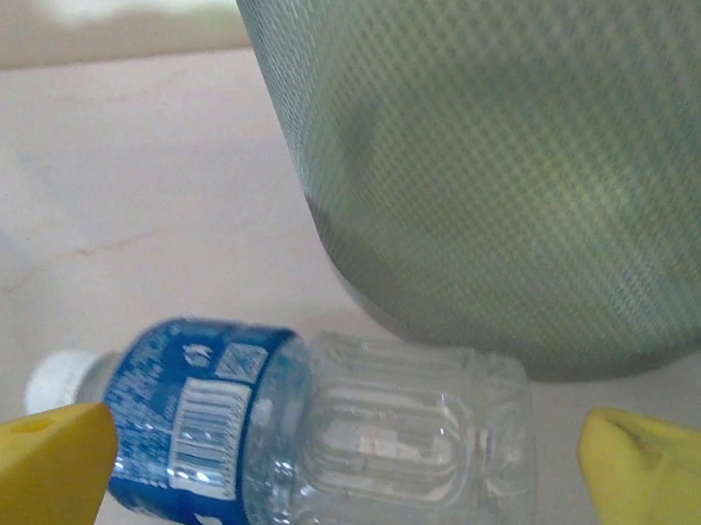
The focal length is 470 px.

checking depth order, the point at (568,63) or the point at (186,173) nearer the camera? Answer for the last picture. point at (568,63)
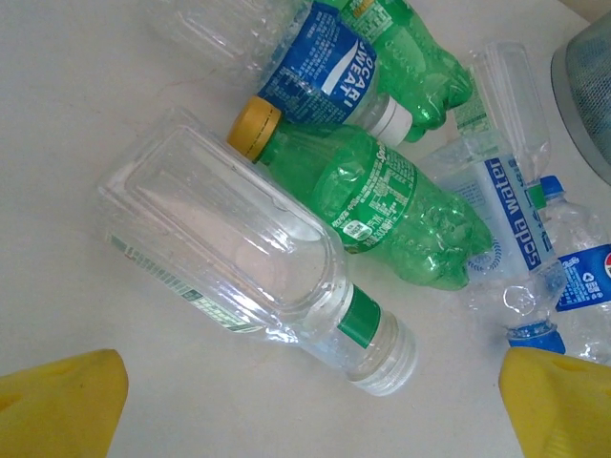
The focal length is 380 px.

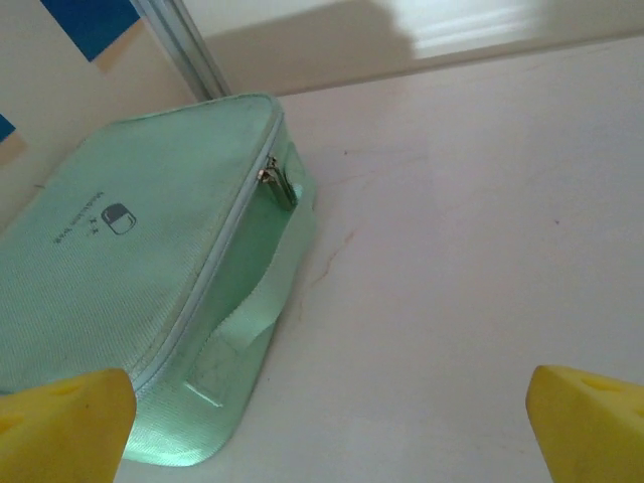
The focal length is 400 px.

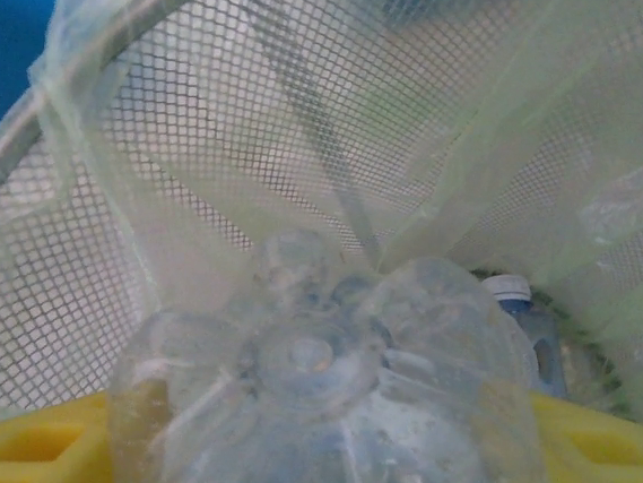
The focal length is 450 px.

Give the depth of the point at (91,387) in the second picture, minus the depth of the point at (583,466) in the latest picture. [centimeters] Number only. 2.0
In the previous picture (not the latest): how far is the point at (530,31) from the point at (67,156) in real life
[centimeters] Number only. 47.5
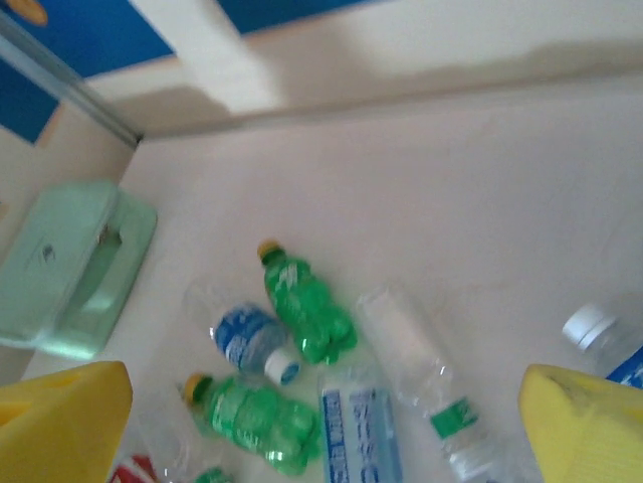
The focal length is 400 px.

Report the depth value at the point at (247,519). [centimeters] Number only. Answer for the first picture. 12.6
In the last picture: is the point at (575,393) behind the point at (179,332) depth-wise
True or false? false
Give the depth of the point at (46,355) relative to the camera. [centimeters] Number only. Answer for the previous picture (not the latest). 12.1
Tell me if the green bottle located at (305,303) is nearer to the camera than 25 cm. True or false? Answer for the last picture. false
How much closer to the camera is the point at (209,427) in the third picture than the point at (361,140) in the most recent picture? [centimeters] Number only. 30.5
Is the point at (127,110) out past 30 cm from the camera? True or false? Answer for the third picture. true
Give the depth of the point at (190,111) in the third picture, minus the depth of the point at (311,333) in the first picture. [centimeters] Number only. 11.8
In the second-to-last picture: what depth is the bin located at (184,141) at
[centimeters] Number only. 14.2
